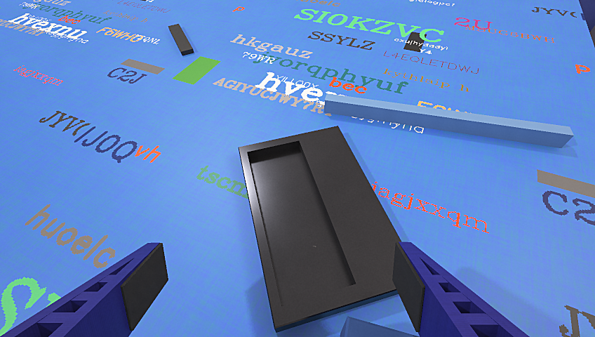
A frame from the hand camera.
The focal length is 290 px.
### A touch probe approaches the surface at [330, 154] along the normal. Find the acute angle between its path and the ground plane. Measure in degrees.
90

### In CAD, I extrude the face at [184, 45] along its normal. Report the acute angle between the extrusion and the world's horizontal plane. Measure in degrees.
90

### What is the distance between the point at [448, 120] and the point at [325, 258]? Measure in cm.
13

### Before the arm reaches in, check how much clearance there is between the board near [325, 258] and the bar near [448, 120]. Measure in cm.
2

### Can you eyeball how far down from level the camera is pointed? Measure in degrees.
50

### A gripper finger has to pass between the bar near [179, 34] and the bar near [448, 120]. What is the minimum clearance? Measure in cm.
16

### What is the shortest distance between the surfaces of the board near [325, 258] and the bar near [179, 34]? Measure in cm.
16

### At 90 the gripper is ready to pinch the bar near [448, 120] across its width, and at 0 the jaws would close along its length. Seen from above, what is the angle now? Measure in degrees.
15

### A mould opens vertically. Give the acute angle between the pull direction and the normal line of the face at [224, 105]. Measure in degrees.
0

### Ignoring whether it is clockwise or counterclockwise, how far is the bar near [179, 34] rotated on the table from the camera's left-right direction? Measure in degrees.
63

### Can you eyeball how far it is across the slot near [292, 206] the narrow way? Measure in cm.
4

